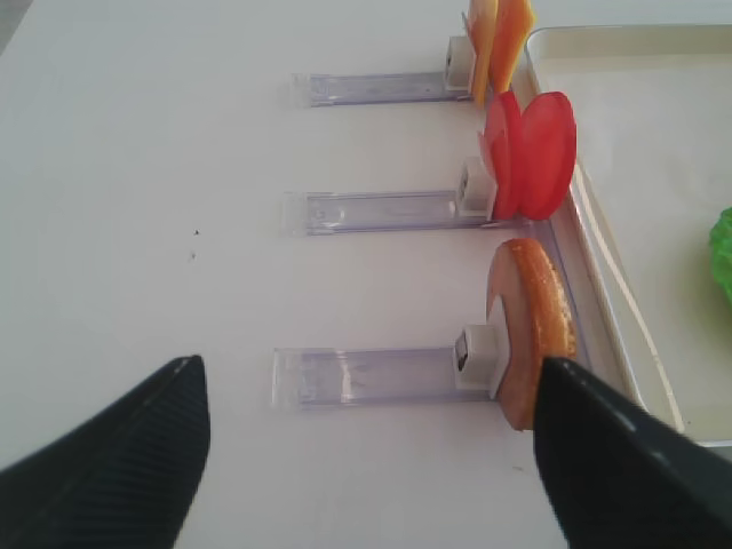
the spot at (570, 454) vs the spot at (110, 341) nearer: spot at (570, 454)
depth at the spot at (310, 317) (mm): 353
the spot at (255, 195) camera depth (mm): 413
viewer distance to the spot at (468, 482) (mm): 295
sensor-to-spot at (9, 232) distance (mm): 393
